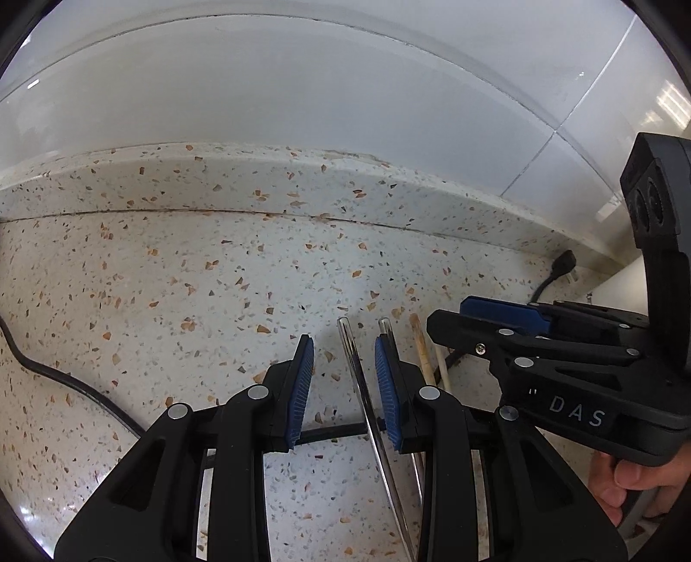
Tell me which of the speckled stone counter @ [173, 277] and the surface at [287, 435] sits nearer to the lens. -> surface at [287, 435]
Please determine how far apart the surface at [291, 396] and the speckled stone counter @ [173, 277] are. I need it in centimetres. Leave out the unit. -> 10.7
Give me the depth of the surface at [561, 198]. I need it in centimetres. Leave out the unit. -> 18.6
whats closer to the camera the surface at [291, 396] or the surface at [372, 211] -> surface at [291, 396]
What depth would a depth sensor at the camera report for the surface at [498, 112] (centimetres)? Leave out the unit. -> 12.0
